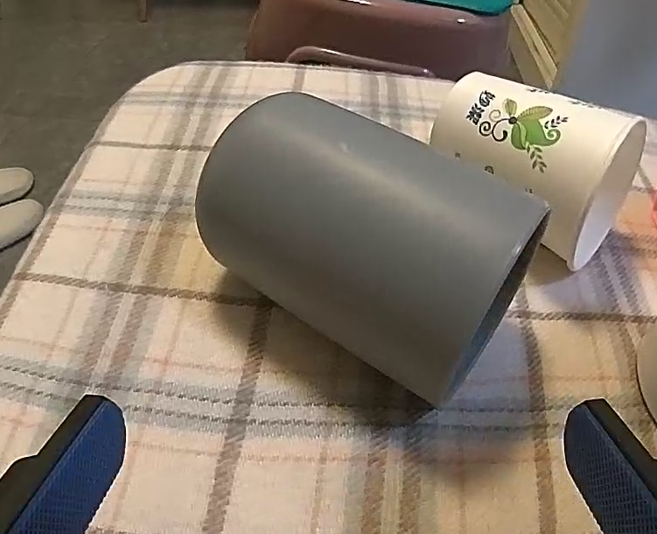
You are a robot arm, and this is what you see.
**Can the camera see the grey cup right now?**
yep

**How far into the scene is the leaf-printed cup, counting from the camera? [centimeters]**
19.2 cm

